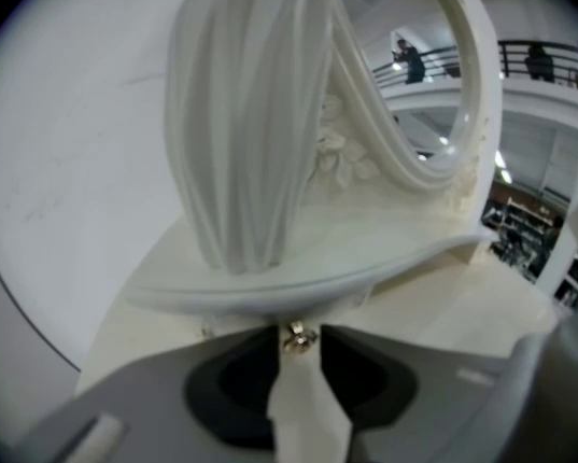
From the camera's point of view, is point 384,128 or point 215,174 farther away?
point 384,128
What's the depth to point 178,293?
6.1 cm
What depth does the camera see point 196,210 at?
5.7 cm
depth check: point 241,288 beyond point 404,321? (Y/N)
N
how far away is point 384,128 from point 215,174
22.0 cm
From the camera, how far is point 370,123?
16.6 cm
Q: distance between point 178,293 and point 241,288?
2.9 cm
